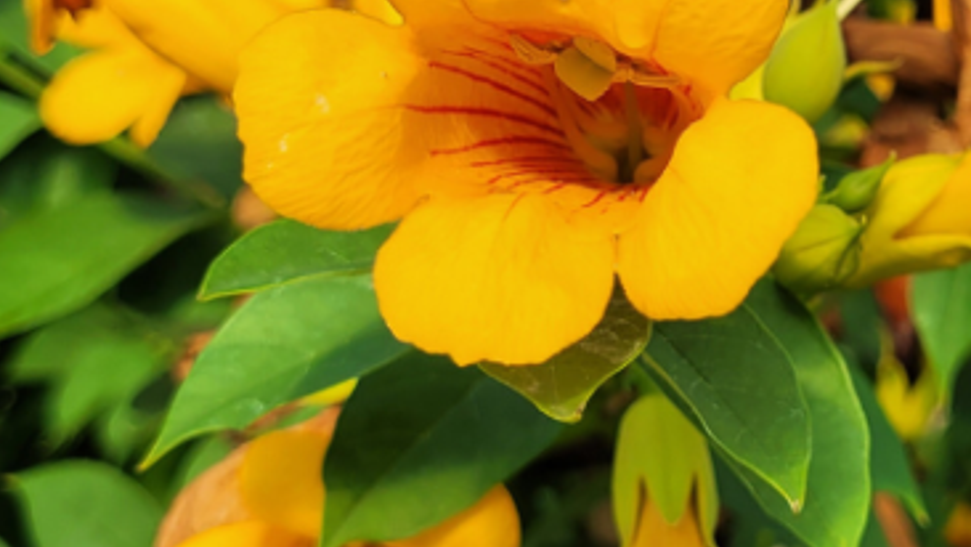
In the comparison between the flower petal located at (494,280) and the flower bud located at (807,62), the closer to the camera is the flower petal.
